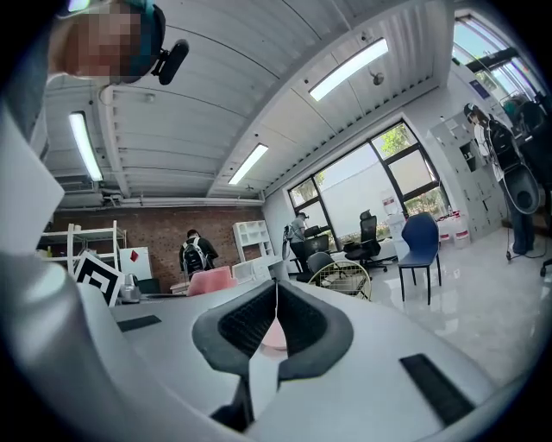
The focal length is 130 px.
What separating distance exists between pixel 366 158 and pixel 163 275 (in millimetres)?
5038

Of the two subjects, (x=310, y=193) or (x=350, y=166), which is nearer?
(x=350, y=166)

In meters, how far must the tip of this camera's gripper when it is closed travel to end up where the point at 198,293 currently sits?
0.150

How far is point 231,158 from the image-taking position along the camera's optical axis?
216.0 centimetres

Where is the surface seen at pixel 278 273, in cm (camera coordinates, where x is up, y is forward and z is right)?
(-164.3, 359.6, 0.7)

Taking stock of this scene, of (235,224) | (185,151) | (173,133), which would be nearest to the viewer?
(173,133)

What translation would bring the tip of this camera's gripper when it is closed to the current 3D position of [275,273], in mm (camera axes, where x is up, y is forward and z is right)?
(-1623, 3563, -63)

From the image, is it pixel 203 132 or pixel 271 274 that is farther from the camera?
pixel 271 274

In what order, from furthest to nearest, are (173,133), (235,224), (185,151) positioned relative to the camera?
(235,224)
(185,151)
(173,133)

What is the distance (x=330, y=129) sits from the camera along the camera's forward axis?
2.306m

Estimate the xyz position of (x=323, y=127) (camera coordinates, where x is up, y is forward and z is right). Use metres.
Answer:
(1.773, 2.229, 0.896)

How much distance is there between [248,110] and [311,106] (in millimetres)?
1020

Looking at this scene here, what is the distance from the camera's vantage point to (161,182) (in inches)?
87.85

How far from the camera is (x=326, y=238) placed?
87.85 inches

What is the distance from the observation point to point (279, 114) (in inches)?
69.57

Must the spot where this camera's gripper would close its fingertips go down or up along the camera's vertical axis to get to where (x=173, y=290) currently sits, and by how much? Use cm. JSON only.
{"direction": "down", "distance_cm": 122.6}

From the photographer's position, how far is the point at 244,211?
13.243 feet

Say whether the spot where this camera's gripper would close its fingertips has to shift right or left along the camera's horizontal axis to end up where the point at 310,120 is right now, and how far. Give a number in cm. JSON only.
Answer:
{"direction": "right", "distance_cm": 60.1}

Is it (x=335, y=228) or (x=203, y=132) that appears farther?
(x=335, y=228)

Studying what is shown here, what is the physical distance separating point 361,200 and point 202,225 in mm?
3839

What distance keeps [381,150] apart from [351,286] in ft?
9.251

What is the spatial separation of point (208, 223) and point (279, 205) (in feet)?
6.875

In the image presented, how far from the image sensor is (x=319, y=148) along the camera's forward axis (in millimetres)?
2837

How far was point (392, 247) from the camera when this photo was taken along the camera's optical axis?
195.4 centimetres

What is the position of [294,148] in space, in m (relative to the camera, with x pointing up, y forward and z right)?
(1.510, 2.677, 0.366)

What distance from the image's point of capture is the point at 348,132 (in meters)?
2.314

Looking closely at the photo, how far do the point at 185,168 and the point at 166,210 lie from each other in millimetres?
1165
